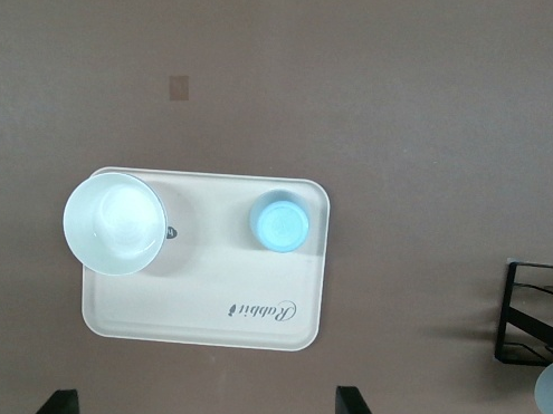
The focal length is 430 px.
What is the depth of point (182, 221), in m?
0.547
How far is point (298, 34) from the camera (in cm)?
51.6
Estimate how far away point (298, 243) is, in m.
0.460
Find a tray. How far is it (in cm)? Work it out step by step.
Pixel: (211, 324)
Opposite edges: (198, 343), (210, 175)
Size in the image = √((210 - 198)² + (343 - 175)²) = 168 px
Actual size ≈ 21.8 cm
Depth = focal length × actual size / size in the image = 430 × 21.8 / 168 = 55.8 cm
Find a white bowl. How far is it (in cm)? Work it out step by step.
Pixel: (114, 224)
Opposite edges: (77, 186), (151, 261)
Size in the image = √((151 - 77)² + (261 - 186)²) = 105 px
Actual size ≈ 11.7 cm
Depth = focal length × actual size / size in the image = 430 × 11.7 / 105 = 47.9 cm
